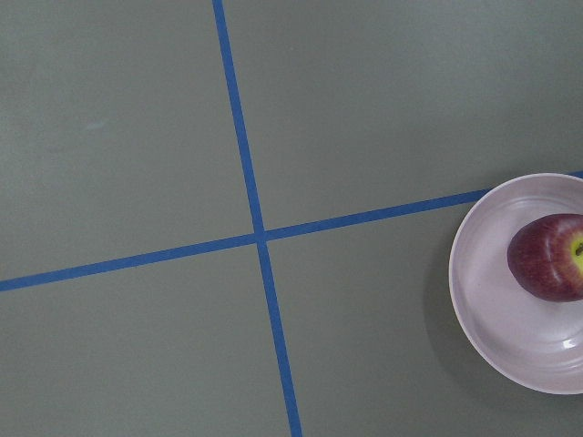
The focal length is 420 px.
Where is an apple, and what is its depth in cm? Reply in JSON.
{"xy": [545, 250], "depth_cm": 34.7}
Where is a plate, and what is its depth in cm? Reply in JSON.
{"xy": [529, 337], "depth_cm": 39.7}
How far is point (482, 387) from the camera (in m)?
0.397
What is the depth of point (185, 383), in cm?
39.6
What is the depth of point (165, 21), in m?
0.440
